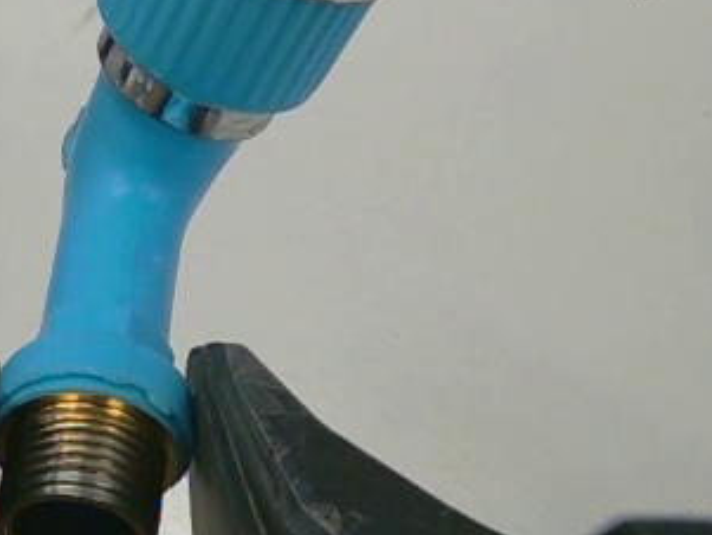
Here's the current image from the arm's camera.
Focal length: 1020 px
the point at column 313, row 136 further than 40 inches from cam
no
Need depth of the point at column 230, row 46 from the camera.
5.1 inches
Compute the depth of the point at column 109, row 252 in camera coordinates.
5.4 inches
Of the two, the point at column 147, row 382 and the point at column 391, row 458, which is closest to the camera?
the point at column 147, row 382
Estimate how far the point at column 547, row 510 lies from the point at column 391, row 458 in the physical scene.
2.7 inches
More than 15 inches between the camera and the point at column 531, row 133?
yes
